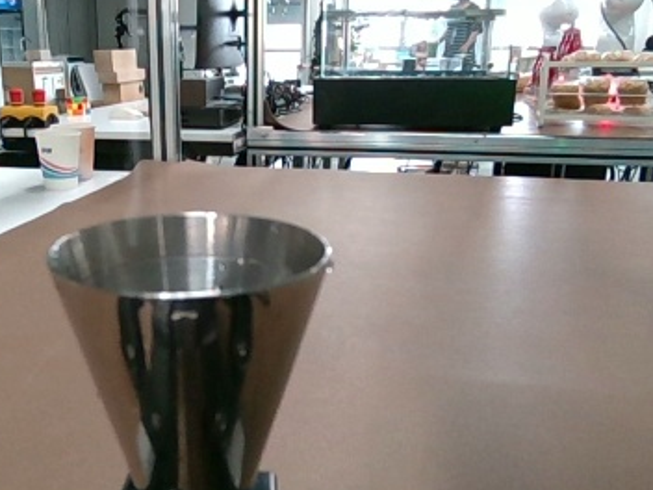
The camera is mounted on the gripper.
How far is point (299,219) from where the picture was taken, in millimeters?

858 millimeters

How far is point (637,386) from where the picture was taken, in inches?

17.9 inches

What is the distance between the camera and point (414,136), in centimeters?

176.6 centimeters

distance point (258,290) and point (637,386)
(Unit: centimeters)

40.9 centimeters

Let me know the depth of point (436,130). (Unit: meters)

1.821 meters

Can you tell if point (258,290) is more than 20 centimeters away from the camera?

no

